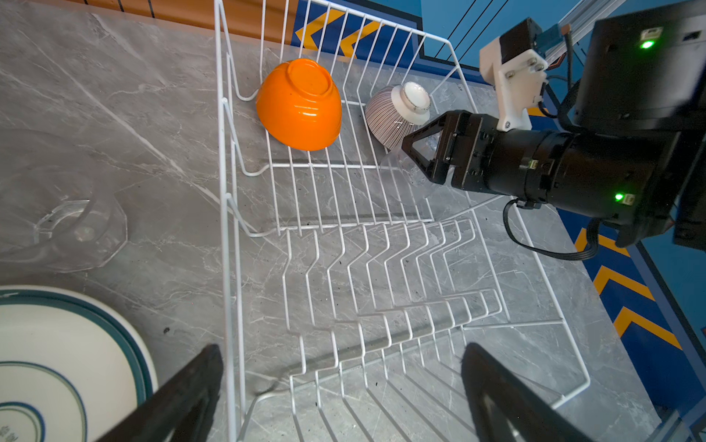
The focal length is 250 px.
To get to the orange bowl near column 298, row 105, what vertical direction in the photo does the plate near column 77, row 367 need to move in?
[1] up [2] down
1
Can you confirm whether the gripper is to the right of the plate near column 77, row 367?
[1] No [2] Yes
2
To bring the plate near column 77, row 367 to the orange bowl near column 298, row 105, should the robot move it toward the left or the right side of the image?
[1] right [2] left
1
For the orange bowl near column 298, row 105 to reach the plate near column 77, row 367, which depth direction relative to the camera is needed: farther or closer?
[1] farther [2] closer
2
